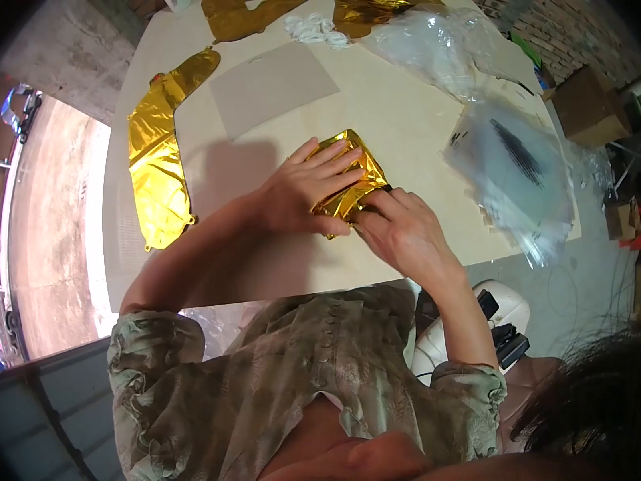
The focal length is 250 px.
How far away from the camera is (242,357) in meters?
0.284

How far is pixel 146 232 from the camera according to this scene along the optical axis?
1.183 ft

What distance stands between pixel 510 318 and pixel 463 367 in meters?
0.523

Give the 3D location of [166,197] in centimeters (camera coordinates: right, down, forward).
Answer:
(-25.7, -7.6, 35.2)

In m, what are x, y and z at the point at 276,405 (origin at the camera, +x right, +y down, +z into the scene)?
(-0.046, 0.166, 0.206)

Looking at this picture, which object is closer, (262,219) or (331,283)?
(262,219)

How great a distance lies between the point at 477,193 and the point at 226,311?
126.0 centimetres

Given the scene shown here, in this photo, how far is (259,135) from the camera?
351 millimetres

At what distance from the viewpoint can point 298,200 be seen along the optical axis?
29.2 centimetres

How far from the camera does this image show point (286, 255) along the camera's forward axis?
325 mm

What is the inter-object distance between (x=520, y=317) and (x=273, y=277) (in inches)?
31.74

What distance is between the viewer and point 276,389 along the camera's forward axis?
227 mm

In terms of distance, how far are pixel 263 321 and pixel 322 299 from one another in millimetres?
131

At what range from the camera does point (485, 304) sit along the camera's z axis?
61.0cm

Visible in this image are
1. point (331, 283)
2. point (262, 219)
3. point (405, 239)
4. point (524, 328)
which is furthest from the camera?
point (524, 328)

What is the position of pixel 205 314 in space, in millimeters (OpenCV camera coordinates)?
(-634, 398, 1211)

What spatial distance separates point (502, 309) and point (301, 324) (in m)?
0.647

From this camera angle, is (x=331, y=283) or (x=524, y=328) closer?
(x=331, y=283)

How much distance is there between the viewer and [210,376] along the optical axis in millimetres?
233

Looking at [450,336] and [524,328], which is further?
[524,328]

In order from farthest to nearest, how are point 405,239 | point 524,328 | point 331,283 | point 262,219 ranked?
1. point 524,328
2. point 331,283
3. point 262,219
4. point 405,239

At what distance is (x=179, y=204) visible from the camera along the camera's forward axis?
350 millimetres

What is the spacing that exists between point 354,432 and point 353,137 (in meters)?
0.362
